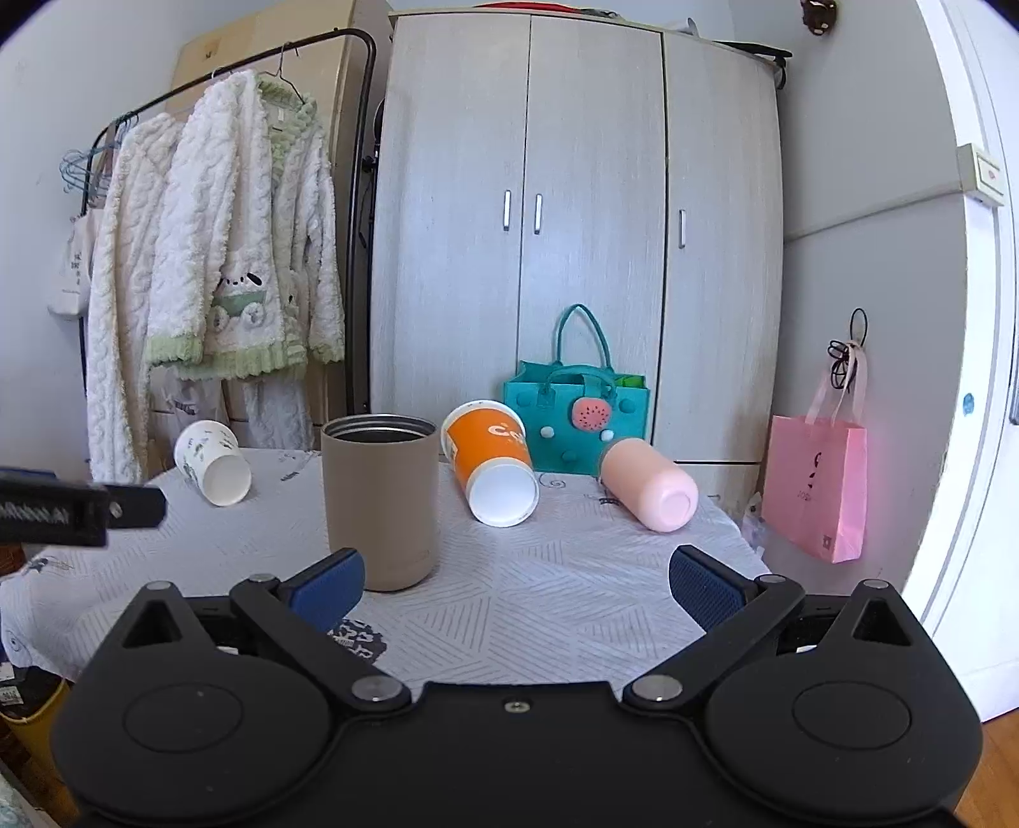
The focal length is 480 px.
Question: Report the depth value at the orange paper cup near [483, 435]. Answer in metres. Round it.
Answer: It's roughly 0.43 metres from the lens.

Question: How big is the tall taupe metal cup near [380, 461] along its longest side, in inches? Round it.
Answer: 5 inches or so.

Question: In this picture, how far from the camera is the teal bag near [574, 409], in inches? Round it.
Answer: It's roughly 36 inches from the lens.

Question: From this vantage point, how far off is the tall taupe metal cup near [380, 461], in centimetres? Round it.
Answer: About 26 centimetres from the camera.

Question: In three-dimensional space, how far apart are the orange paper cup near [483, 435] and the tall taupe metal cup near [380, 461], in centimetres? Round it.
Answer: Roughly 17 centimetres in a straight line.

